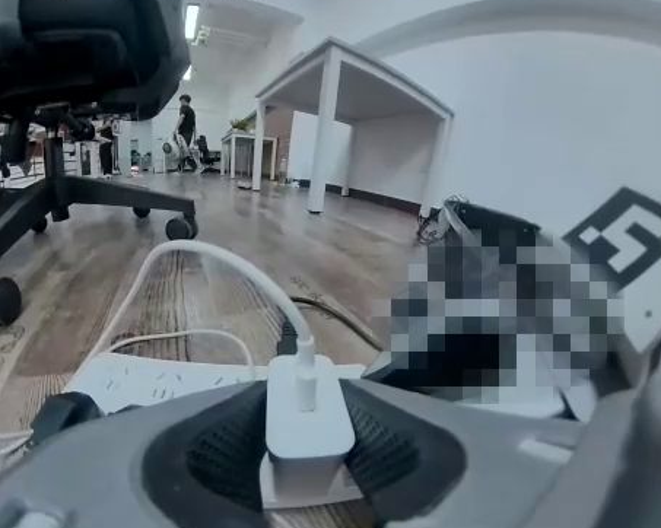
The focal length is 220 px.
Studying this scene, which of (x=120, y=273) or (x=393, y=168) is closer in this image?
(x=120, y=273)

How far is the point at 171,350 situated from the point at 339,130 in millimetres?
2458

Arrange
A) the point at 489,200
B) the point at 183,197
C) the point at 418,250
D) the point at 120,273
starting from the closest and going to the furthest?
the point at 120,273, the point at 183,197, the point at 418,250, the point at 489,200

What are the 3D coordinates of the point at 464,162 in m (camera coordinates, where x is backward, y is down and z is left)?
(-1.261, -0.645, -0.861)

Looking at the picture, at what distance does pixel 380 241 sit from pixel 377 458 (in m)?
0.63

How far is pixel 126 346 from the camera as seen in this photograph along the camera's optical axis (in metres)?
0.15

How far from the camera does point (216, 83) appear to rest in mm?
4216

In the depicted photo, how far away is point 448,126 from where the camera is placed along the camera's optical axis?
128.1 centimetres

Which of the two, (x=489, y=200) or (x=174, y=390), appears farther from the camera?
(x=489, y=200)

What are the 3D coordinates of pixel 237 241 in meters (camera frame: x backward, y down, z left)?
(-0.474, -0.054, 0.212)

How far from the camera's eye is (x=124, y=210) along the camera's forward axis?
25.17 inches

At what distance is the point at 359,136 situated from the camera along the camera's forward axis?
76.04 inches

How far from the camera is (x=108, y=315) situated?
17.8 centimetres

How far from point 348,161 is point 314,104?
759 mm

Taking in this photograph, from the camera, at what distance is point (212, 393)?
0.08 m

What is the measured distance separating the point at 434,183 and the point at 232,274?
1513 mm

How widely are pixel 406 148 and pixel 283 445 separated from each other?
188.7 cm

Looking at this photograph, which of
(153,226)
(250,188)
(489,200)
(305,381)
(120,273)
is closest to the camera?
(305,381)

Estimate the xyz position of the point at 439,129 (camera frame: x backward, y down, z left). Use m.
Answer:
(-1.307, -0.900, -0.745)

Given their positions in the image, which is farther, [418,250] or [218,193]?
[218,193]

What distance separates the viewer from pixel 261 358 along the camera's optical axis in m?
0.18

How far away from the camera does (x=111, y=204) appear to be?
316 mm
